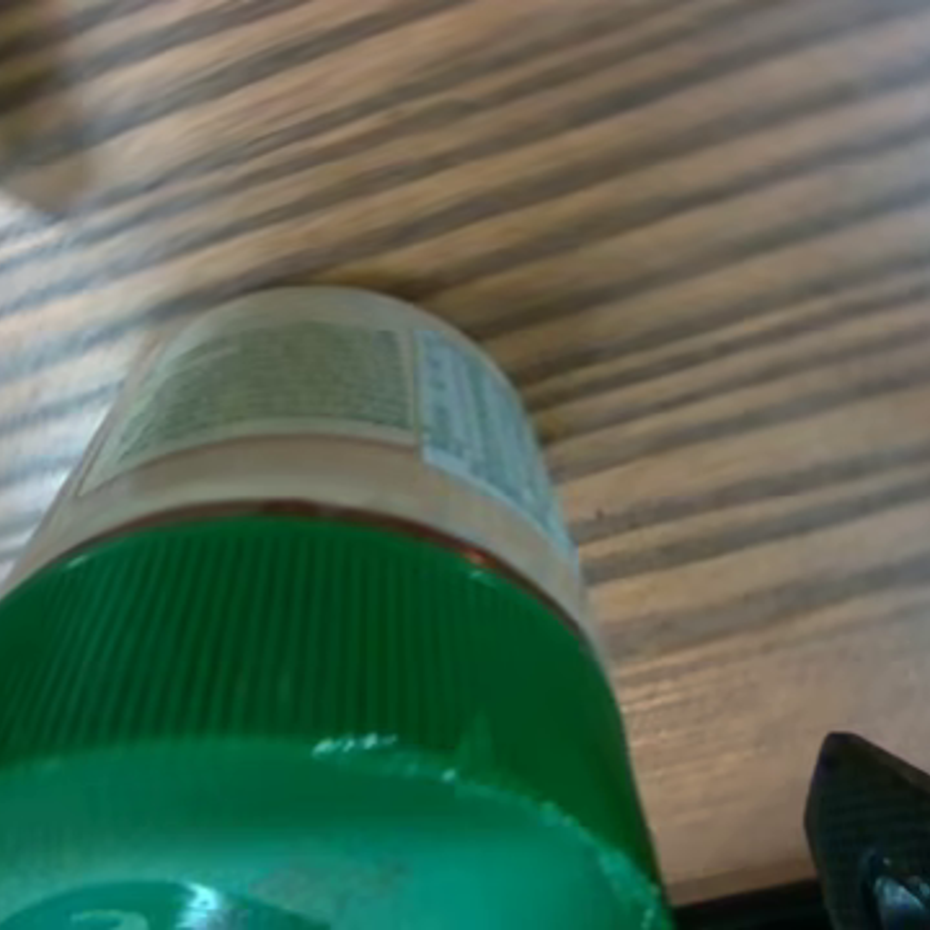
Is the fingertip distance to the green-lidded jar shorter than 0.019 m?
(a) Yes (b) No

b

